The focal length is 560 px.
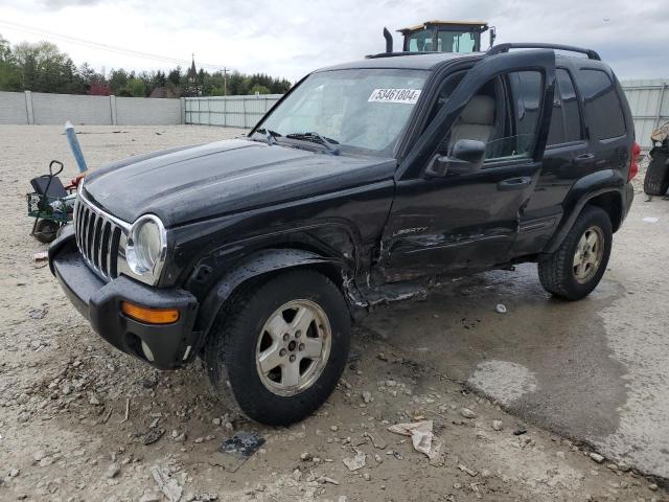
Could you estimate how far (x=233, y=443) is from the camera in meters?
2.90

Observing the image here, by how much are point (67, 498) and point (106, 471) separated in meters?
0.21

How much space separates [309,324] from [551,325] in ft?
7.73

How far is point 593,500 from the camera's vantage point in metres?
2.58

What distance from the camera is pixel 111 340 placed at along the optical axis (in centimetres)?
269

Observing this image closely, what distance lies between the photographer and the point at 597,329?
439 cm

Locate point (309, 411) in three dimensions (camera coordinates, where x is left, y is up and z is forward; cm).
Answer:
(13, -88, 309)

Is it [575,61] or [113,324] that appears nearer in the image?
[113,324]

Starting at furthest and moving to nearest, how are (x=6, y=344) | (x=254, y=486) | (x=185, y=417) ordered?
(x=6, y=344)
(x=185, y=417)
(x=254, y=486)

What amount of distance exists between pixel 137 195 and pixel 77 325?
67.2 inches

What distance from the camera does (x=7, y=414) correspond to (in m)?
3.11

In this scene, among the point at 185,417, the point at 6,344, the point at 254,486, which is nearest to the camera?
the point at 254,486

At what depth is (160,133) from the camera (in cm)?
3103

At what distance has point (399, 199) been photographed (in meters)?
3.21

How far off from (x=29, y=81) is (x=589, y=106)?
2882 inches

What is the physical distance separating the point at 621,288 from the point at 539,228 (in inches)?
67.9

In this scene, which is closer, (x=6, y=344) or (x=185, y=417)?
(x=185, y=417)

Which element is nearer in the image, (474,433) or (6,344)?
(474,433)

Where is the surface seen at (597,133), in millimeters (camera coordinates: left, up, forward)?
(-2095, 937, 4500)

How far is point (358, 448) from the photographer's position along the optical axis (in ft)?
9.50

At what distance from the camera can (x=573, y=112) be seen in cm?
432

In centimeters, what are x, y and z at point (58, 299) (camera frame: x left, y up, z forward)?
(227, -40, 464)

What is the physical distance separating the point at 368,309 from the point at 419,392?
24.4 inches
